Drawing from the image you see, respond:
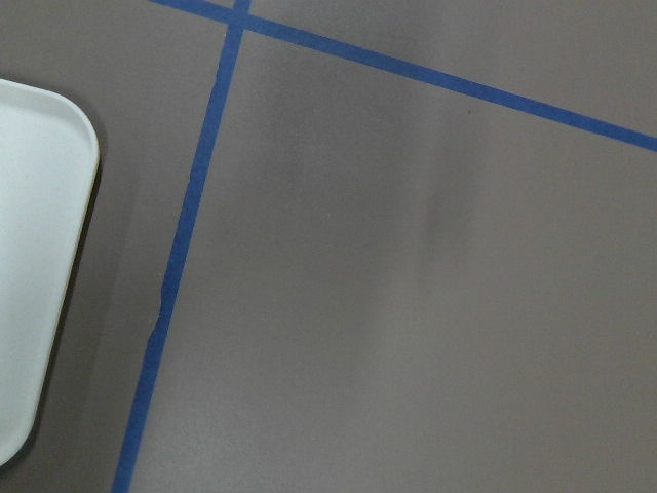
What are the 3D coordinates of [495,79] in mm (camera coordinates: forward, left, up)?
(330, -116, 115)

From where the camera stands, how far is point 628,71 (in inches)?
13.64

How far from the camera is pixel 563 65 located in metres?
0.338

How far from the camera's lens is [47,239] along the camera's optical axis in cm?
28.2

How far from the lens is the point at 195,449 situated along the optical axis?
29.5 centimetres

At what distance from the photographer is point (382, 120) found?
0.317m

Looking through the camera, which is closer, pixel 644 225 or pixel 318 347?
pixel 318 347

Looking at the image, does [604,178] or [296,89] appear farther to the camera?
[604,178]

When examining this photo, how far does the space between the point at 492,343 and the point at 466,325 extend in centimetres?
2.3

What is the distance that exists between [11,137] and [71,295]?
10.0cm

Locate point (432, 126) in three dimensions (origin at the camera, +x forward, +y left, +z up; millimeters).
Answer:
(322, -71, 80)

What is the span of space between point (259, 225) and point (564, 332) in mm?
225

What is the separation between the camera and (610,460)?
337 millimetres

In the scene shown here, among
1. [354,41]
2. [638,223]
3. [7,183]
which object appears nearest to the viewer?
[7,183]

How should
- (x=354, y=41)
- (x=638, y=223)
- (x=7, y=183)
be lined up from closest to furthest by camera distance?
(x=7, y=183)
(x=354, y=41)
(x=638, y=223)

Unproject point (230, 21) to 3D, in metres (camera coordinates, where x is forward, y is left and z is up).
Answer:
(0.304, 0.063, 0.144)

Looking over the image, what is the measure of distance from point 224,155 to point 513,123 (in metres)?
0.200

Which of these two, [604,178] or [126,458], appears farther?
[604,178]

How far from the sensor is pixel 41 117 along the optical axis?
0.282 m

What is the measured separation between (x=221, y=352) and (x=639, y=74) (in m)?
0.358

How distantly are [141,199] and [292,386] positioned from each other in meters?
0.151

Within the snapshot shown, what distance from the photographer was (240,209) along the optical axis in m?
0.302

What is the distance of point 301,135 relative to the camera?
308 mm
